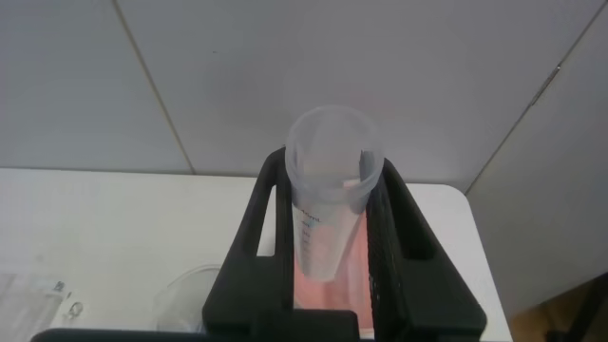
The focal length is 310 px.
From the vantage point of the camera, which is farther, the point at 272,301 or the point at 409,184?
the point at 409,184

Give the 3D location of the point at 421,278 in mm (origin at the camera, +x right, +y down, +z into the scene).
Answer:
(28, 25, 73)

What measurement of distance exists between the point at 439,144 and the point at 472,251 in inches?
5.35

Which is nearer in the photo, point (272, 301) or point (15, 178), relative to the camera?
point (272, 301)

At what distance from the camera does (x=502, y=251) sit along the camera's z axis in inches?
23.74

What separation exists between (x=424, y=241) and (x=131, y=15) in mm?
305

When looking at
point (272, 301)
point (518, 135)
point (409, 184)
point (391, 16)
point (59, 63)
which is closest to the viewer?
point (272, 301)

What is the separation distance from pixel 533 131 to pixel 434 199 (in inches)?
5.41

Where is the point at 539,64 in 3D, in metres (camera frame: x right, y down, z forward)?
(0.224, -0.104, 0.288)

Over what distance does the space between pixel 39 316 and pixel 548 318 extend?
4.314 ft

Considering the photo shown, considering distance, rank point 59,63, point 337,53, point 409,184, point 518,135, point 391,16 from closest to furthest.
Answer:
point 391,16 < point 337,53 < point 59,63 < point 518,135 < point 409,184

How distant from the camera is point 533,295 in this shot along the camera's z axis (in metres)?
0.802

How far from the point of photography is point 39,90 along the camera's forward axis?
0.344 metres

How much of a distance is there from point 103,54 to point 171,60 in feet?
0.226

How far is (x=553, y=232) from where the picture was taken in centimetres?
53.0

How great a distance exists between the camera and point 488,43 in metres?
0.274

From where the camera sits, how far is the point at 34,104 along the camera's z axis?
0.360m

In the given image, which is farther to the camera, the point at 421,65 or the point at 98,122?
the point at 98,122

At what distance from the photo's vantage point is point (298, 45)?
28.4cm

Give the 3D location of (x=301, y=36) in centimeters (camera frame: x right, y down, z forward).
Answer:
(0.0, -12.4, 27.7)

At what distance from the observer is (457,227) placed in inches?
15.49

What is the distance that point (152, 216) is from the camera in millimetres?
408

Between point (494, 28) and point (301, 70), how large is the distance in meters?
0.173
